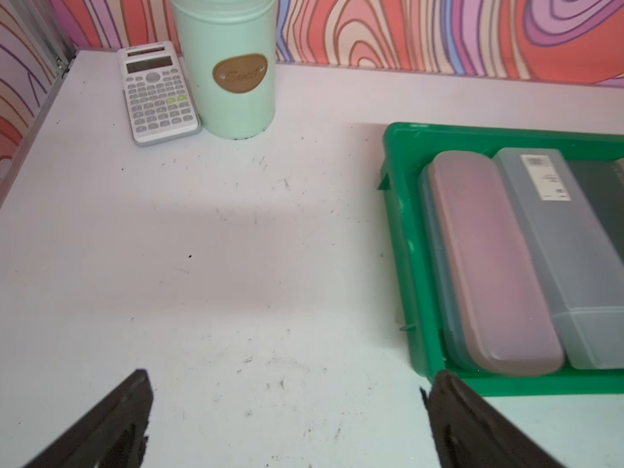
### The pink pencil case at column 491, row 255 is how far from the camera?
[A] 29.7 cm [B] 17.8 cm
A

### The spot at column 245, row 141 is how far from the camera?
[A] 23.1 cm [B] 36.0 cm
B

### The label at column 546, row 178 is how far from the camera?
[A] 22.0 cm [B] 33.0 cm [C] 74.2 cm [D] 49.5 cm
B

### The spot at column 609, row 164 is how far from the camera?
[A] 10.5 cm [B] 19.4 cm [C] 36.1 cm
C

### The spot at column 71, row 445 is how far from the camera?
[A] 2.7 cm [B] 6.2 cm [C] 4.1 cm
B

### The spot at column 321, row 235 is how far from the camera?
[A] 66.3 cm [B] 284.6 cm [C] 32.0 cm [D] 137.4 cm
C

